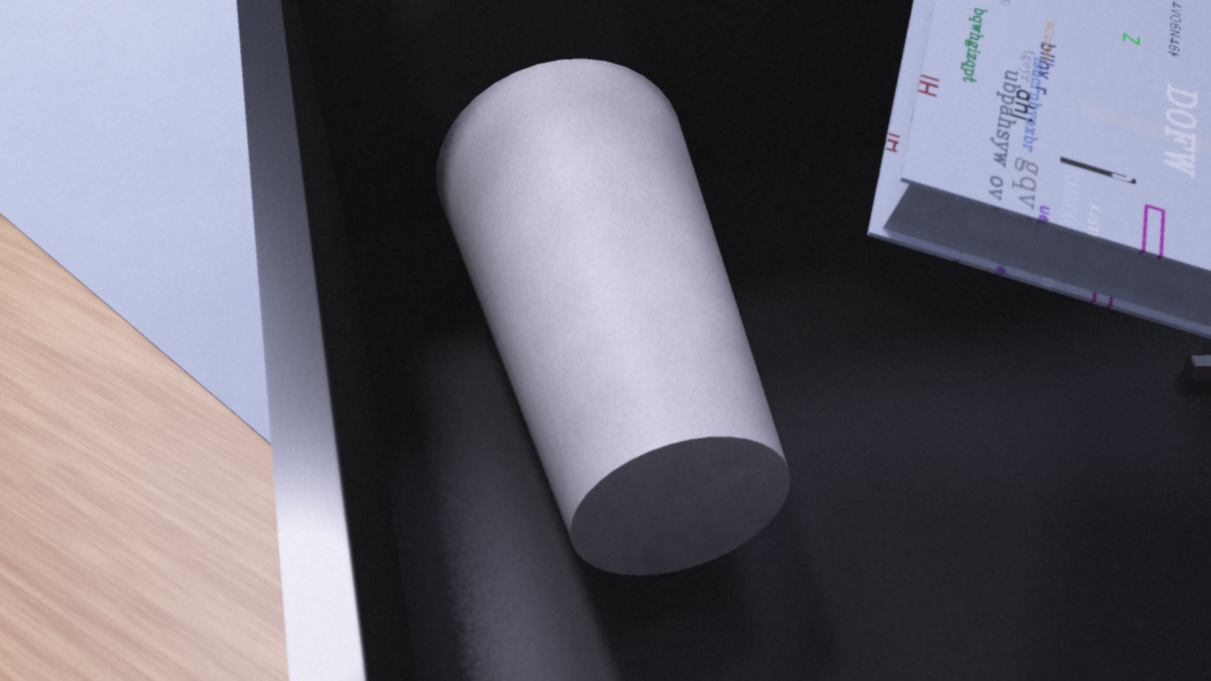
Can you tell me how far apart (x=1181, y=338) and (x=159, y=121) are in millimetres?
311

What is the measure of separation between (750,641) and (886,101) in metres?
0.18

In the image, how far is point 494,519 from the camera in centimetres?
28.2

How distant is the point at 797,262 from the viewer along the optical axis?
1.115 ft

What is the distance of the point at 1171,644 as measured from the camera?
0.852 feet

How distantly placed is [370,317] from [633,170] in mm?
94

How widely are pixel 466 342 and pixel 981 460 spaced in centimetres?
13.3

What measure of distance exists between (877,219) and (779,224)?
152 millimetres

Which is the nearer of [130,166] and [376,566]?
[376,566]

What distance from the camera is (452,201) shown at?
11.68 inches

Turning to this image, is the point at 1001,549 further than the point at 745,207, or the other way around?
the point at 745,207

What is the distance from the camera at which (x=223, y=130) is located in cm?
38.6

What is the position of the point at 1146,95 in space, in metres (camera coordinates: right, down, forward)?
(0.089, -0.040, 0.199)

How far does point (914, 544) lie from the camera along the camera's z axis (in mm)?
277

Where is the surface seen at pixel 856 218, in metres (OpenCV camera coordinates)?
(0.073, -0.036, 0.352)

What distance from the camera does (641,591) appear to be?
10.59 inches

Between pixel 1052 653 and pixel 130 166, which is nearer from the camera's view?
pixel 1052 653

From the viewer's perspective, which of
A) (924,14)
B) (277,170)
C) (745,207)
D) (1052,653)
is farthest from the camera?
(745,207)

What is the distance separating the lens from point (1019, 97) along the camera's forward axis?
0.20 metres

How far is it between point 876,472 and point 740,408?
0.07 m

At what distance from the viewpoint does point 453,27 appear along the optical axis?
0.31 m

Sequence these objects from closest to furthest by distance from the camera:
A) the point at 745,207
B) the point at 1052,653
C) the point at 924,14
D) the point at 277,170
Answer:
the point at 277,170
the point at 924,14
the point at 1052,653
the point at 745,207

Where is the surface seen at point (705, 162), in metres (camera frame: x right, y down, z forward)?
(0.030, -0.053, 0.362)
